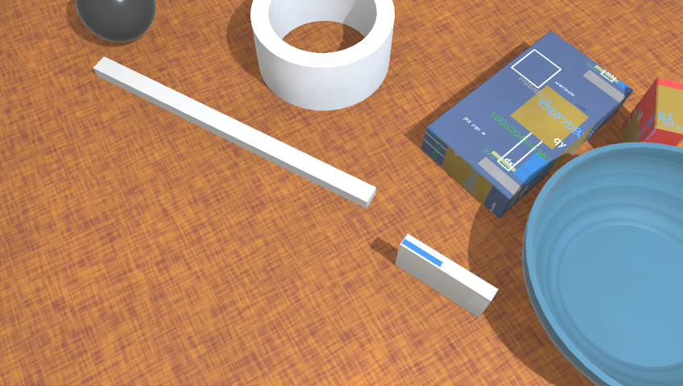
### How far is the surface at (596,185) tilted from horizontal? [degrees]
roughly 50 deg

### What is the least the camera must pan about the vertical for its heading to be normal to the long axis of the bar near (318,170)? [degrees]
roughly 29 deg

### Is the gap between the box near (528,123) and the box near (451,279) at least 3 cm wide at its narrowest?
yes

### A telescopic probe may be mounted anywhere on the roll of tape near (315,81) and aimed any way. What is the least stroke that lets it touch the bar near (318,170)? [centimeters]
roughly 4 cm

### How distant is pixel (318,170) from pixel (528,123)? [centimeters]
roughly 14 cm

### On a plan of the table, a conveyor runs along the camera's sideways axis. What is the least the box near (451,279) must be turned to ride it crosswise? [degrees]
roughly 56 deg

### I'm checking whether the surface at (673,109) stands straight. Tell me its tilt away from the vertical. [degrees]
roughly 90 deg

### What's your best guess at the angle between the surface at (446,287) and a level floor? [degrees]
roughly 90 deg

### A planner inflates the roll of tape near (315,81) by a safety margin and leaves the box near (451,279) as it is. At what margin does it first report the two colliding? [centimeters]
roughly 12 cm

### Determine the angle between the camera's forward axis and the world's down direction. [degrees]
roughly 28 deg

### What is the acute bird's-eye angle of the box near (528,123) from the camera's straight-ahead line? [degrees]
roughly 48 deg

